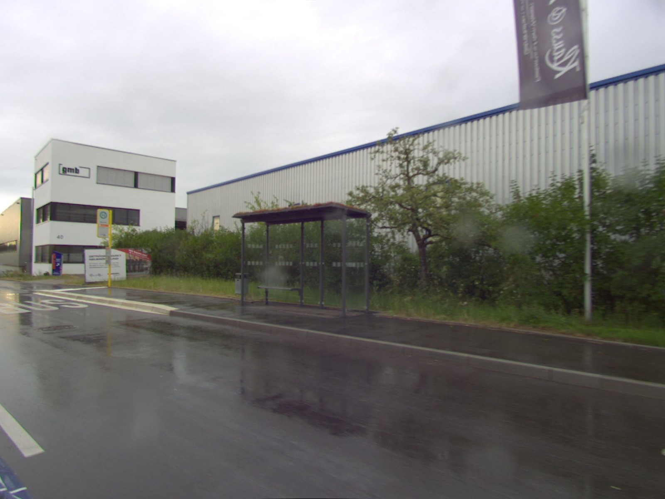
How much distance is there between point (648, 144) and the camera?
10560 mm

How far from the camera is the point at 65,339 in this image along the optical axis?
36.0 metres

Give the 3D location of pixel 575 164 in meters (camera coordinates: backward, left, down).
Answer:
(-11.65, -6.62, -2.27)

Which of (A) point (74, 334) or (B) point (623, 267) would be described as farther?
(A) point (74, 334)

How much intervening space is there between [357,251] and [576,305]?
5.74 metres

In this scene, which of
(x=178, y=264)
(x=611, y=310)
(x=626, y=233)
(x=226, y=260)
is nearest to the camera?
(x=626, y=233)

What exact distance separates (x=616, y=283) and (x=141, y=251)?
22.2 metres

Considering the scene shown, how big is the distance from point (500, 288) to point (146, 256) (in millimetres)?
19566

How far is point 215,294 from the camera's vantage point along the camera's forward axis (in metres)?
14.7

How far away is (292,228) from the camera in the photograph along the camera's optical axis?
1438 cm

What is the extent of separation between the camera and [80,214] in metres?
37.4

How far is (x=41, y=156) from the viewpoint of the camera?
3973 centimetres

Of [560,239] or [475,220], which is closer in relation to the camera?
[560,239]

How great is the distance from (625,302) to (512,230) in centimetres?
287

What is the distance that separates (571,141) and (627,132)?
127 cm

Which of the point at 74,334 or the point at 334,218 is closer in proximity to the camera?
the point at 334,218

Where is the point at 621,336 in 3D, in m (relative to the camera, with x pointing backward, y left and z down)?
(-6.63, -4.46, 1.31)

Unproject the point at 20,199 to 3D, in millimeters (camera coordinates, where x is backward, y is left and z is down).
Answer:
(-44457, 34695, -5385)

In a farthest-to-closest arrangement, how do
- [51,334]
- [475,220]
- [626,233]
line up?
1. [51,334]
2. [475,220]
3. [626,233]

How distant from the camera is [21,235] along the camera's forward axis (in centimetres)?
4457

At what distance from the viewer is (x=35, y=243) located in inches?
1587

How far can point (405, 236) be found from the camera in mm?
14668

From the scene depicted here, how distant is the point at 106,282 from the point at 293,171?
11440 millimetres
